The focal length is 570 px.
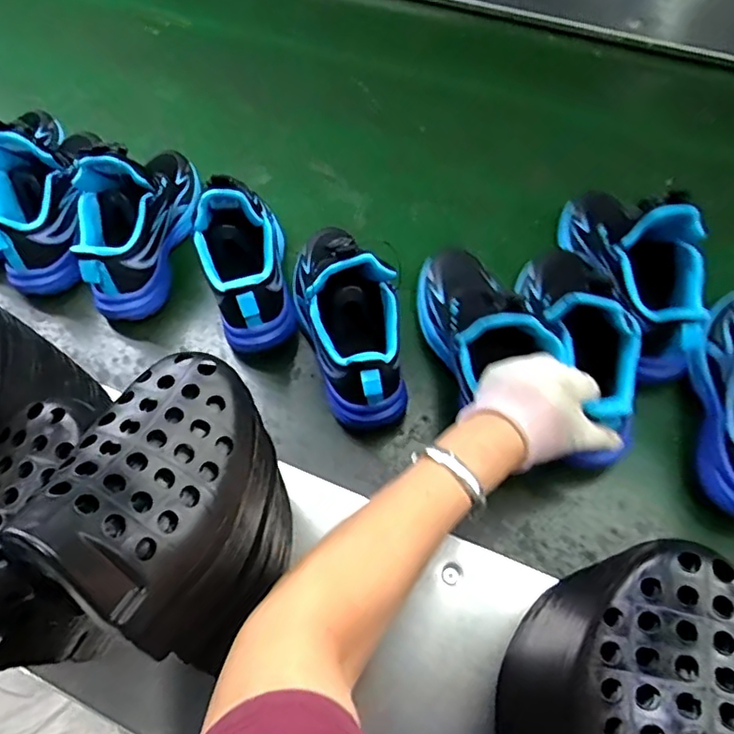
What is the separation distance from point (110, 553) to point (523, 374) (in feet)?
1.025

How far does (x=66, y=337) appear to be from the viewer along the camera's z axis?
2.085 ft

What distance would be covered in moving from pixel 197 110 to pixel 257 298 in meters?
0.464

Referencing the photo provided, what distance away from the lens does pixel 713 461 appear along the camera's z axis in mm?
507

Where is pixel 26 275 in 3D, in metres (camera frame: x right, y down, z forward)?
(-0.376, -0.100, 0.628)

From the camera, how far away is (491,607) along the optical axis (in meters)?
0.468

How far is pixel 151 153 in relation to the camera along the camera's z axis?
2.482 ft

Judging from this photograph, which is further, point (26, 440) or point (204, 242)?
point (204, 242)

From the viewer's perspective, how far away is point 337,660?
0.911ft

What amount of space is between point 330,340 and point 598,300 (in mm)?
229

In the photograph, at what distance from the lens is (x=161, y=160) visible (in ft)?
2.290

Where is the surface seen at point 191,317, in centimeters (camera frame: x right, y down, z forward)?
(-19.8, -5.5, 64.3)

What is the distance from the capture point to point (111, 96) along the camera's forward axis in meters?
0.903

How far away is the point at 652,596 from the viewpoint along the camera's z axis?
0.929 ft

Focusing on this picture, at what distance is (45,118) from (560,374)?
743 mm

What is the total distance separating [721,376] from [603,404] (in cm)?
14.2

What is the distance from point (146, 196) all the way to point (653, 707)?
59.6 cm

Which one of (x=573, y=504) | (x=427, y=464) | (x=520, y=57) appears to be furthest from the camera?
(x=520, y=57)

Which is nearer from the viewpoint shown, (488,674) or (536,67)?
(488,674)

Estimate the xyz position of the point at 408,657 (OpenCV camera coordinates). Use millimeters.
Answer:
(33, 230, 450)

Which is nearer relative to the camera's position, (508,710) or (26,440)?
(26,440)

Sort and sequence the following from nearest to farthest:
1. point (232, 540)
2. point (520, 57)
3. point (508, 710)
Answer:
1. point (232, 540)
2. point (508, 710)
3. point (520, 57)

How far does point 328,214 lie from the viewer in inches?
28.68
